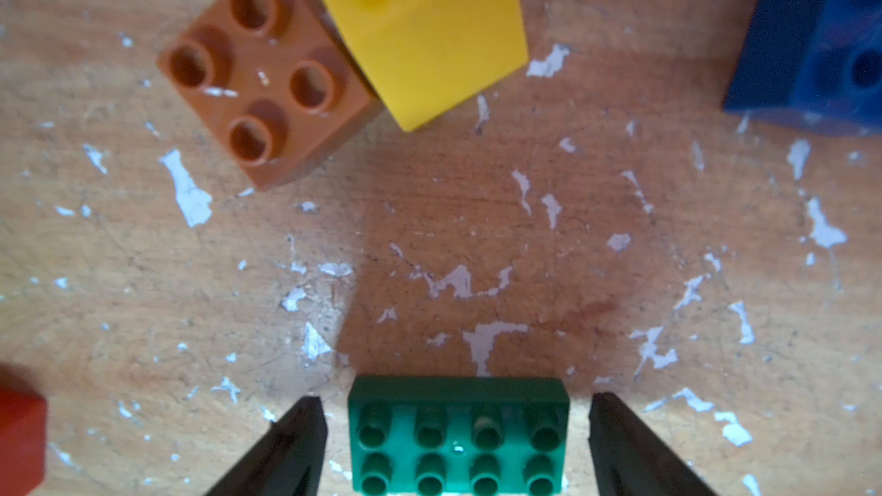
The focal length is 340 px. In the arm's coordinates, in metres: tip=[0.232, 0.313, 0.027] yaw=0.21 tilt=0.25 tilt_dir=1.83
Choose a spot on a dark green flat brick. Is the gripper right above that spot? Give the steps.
Dark green flat brick: at (459, 442)
Going straight down, the gripper lands at: (458, 409)
Offset right in the image ≈ 0.001 m
Offset up in the image ≈ -0.009 m
Image right, in the arm's axes = (cos(yaw), sin(yaw)) = (cos(0.21), sin(0.21)) = (0.978, 0.208)
Image up, in the arm's axes = (-sin(yaw), cos(yaw)) = (-0.208, 0.978)
Move = offset right × image right + offset up × image up = 0.001 × (0.978, 0.208) + (-0.009) × (-0.208, 0.978) = (0.003, -0.009) m
Goal = tip + move = (0.232, 0.313) + (0.003, -0.009) = (0.235, 0.304) m
Length of the move = √(0.003² + (-0.009)²) = 0.009 m
Lined up (within 0.02 m)? 0.009 < 0.02, so yes
